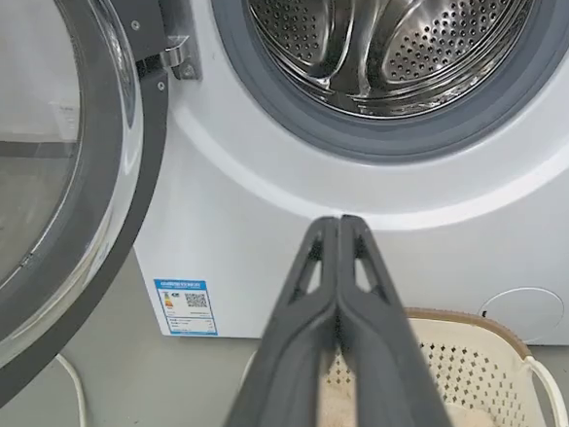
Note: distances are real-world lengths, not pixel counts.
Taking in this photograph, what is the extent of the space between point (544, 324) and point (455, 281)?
156 mm

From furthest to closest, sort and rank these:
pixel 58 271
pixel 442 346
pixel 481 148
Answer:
pixel 442 346 > pixel 481 148 > pixel 58 271

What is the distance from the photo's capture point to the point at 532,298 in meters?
0.582

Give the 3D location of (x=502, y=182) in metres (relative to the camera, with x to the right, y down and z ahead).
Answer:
(0.243, -0.034, 0.505)

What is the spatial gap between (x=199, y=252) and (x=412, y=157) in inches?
11.21

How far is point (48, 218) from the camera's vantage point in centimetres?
38.8

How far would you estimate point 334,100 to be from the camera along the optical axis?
53.2 centimetres

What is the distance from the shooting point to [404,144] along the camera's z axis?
503 mm

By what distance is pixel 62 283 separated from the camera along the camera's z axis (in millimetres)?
329

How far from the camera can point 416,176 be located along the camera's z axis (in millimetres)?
520

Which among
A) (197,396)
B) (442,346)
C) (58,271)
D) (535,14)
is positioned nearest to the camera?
(58,271)

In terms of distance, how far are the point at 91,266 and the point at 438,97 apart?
37.8cm

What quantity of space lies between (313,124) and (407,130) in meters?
0.102

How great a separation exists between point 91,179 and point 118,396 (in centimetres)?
42.7

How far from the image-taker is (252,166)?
0.546m

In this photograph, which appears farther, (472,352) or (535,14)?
(472,352)

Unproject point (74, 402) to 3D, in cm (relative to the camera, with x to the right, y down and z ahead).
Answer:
(-28.2, 25.6, 68.4)

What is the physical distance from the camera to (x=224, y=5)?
447 millimetres

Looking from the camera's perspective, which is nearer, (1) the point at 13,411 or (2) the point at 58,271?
(2) the point at 58,271

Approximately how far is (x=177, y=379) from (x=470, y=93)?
540mm

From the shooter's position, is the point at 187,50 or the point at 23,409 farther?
the point at 23,409

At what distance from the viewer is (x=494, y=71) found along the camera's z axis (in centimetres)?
47.0

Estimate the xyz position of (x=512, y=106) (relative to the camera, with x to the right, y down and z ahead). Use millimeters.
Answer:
(231, -109, 457)
